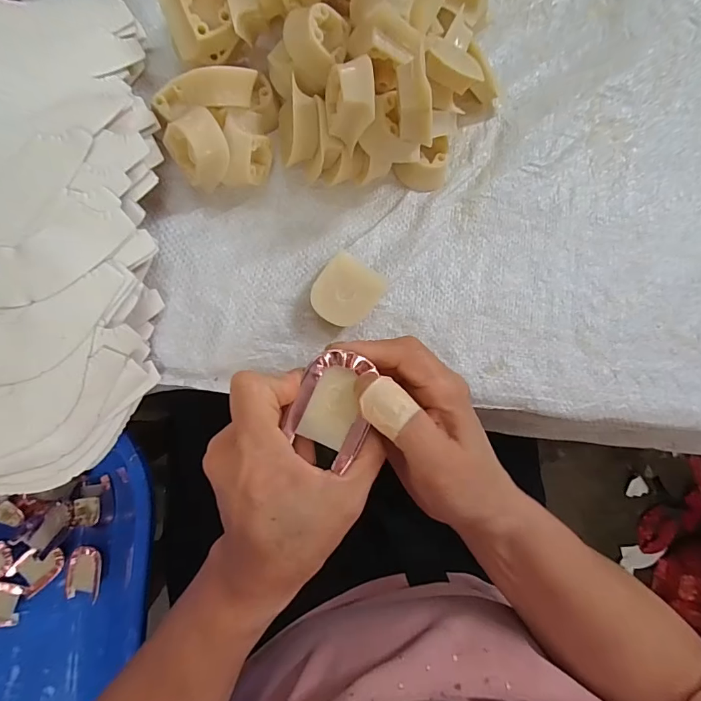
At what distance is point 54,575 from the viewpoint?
45.5 cm

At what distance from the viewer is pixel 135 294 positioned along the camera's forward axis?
0.246 m

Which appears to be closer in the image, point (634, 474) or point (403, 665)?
point (403, 665)

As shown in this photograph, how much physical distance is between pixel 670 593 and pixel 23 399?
1354 mm

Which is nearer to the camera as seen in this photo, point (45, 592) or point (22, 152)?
point (22, 152)

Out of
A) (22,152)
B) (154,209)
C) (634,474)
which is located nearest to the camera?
(22,152)

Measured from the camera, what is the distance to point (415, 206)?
0.994ft

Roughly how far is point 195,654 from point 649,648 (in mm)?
244

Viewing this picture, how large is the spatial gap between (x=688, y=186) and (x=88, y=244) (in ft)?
1.409

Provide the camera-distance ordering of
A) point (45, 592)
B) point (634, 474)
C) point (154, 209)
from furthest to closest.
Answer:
point (634, 474) > point (45, 592) > point (154, 209)

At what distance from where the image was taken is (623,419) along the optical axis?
1.008 feet

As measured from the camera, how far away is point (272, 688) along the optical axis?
0.261 metres

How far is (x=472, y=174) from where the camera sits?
31.2 centimetres

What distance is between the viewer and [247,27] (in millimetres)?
258

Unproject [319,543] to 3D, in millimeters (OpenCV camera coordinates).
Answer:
(-15, 91, 202)

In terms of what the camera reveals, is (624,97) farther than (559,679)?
Yes

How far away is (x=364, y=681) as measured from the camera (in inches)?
8.86

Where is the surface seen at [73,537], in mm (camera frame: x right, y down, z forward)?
(-302, 204, 464)

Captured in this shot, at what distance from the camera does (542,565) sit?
0.233 metres

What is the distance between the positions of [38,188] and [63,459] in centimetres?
15.3

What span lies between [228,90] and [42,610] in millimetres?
546

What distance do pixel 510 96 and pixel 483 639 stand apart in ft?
1.235

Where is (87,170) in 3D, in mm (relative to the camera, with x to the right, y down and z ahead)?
(-145, -99, 231)
